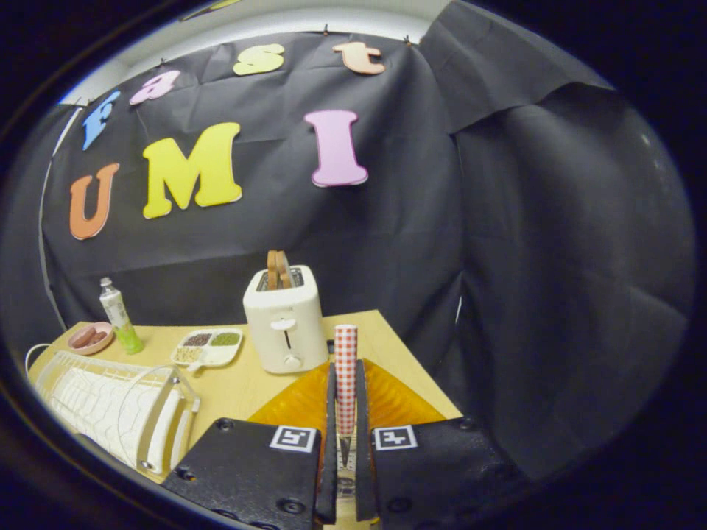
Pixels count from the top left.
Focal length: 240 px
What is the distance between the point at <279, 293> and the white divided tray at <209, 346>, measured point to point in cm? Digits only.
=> 28
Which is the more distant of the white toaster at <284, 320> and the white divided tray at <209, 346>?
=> white divided tray
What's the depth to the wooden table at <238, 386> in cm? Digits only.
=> 33
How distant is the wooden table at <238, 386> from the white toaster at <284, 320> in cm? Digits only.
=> 18
